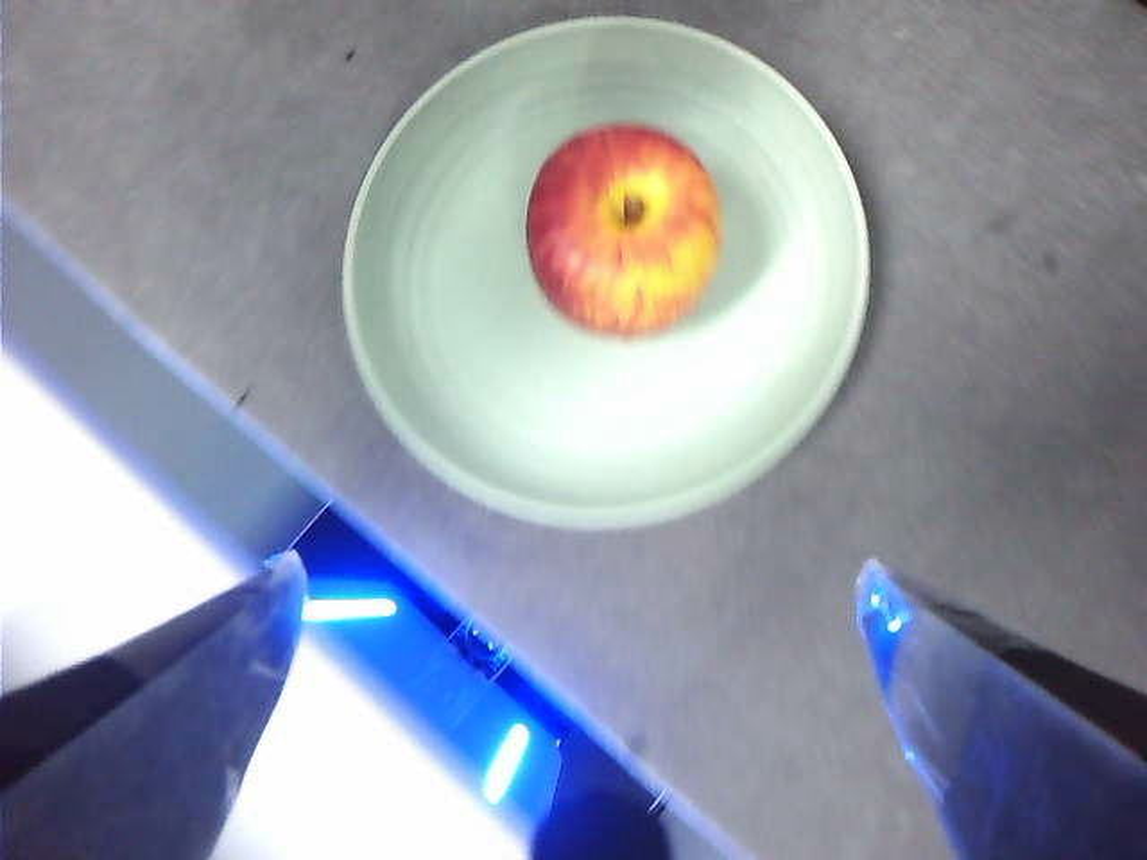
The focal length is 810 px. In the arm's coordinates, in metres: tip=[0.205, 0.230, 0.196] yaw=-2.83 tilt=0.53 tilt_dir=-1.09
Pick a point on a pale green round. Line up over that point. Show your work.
Pale green round: pixel (450, 395)
Where the gripper would land: (630, 565)
Error right in the image ≈ -0.073 m
Error up in the image ≈ 0.069 m
Image right, in the arm's axes = (cos(yaw), sin(yaw)) = (cos(-2.83), sin(-2.83)) = (-0.952, -0.307)
Image up, in the arm's axes = (-sin(yaw), cos(yaw)) = (0.307, -0.952)
Move = error right · image right + error up · image up = -0.073 · (-0.952, -0.307) + 0.069 · (0.307, -0.952) = (0.091, -0.043) m
New position = tip + move = (0.205, 0.230) + (0.091, -0.043) = (0.296, 0.187) m
Length of the move = √(0.091² + (-0.043)²) = 0.101 m
Lined up already (within 0.02 m)? 0.101 ≥ 0.02, so no
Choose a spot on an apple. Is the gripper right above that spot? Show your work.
Apple: pixel (626, 230)
Where the gripper would land: (630, 565)
Error right in the image ≈ 0.002 m
Error up in the image ≈ 0.110 m
Image right, in the arm's axes = (cos(yaw), sin(yaw)) = (cos(-2.83), sin(-2.83)) = (-0.952, -0.307)
Image up, in the arm's axes = (-sin(yaw), cos(yaw)) = (0.307, -0.952)
Move = error right · image right + error up · image up = 0.002 · (-0.952, -0.307) + 0.110 · (0.307, -0.952) = (0.032, -0.105) m
New position = tip + move = (0.205, 0.230) + (0.032, -0.105) = (0.237, 0.125) m
Length of the move = √(0.032² + (-0.105)²) = 0.110 m
Lined up (within 0.02 m)? 0.110 ≥ 0.02, so no
